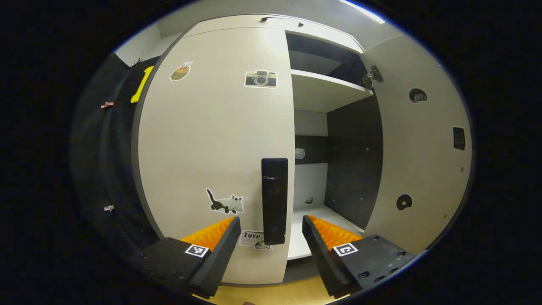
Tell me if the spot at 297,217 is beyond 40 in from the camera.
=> no
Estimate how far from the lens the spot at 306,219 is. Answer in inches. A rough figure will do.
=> 5 in
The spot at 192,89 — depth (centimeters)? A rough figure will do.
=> 16 cm
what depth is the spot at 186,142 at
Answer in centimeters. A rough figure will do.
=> 16 cm
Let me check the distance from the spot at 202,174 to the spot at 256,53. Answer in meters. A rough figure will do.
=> 0.24 m
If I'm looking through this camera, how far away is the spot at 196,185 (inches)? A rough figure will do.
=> 7 in
